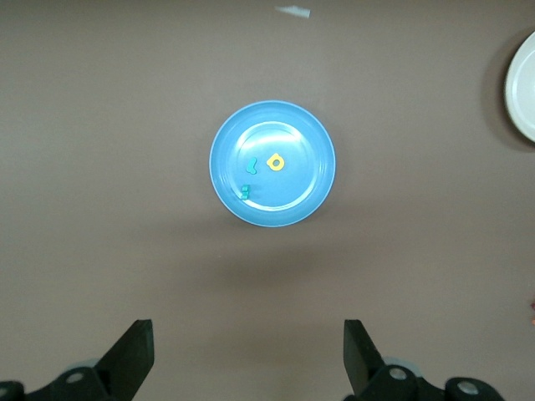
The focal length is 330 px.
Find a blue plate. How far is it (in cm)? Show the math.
Position in the image: (272, 154)
Opposite edges: (272, 100), (272, 226)
Size in the image = 226 - 100 = 126 px
Real size: about 19.8 cm
Depth = focal length * real size / size in the image = 330 * 19.8 / 126 = 51.9 cm
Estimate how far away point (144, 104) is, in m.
0.52
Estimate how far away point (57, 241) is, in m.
0.55
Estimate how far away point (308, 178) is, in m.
0.53
